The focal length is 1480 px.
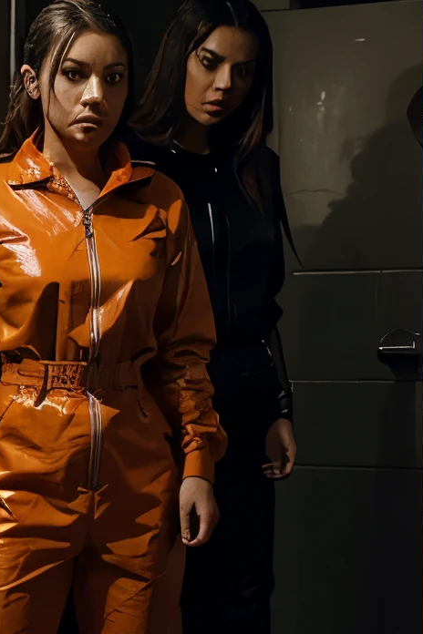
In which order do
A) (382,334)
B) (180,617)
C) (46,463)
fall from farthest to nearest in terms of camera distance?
1. (382,334)
2. (180,617)
3. (46,463)

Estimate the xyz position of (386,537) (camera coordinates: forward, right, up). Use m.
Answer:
(3.99, 0.48, -0.60)

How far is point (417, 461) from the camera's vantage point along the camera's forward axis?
12.9 feet

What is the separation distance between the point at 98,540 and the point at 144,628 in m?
0.19

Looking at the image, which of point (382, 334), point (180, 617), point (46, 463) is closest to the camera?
point (46, 463)

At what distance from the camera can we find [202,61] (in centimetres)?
325

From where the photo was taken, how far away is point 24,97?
2.87 metres

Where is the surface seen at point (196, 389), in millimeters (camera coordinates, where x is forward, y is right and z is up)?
(2846, -29, -139)

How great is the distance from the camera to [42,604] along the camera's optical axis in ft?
8.60

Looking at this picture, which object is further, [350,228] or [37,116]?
[350,228]

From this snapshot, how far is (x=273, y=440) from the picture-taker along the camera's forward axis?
3328mm

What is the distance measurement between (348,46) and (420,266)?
643mm

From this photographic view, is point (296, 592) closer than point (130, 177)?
No

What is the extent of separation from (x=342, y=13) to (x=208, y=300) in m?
1.52

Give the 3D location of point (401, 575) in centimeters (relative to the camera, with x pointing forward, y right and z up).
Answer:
(397, 52, -70)

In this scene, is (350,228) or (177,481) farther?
(350,228)

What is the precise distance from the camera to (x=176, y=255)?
2832mm

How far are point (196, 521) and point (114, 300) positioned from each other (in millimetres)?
443

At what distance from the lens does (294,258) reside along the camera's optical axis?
4.18m

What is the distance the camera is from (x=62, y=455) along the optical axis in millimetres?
2593

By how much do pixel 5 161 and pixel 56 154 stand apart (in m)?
0.12

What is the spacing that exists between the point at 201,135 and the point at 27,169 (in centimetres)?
71

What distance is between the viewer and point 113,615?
2.66 metres
